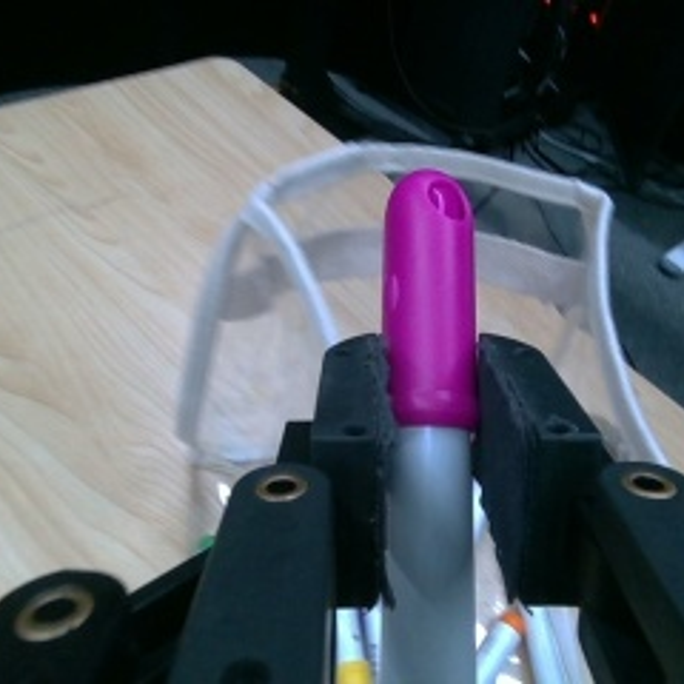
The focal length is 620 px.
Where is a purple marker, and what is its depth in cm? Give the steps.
Pixel: (431, 226)
Endpoints: (400, 426), (474, 426)
Apparent size = 474 - 400 = 74 px
Physical size ≈ 1.1 cm
Distance from the camera = focal length * physical size / apparent size = 620 * 1.1 / 74 = 9.2 cm
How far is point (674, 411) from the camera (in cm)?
45.7
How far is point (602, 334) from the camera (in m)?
0.203
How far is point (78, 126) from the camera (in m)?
0.543
